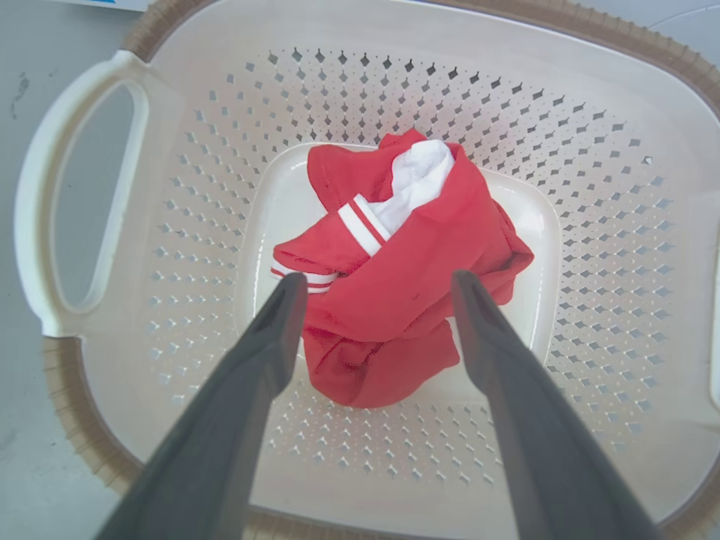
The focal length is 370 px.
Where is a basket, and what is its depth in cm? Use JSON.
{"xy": [604, 128], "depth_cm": 22.2}
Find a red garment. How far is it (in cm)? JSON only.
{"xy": [378, 338], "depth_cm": 23.6}
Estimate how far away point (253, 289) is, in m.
0.284
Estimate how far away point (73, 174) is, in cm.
31.4
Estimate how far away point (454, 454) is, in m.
0.212
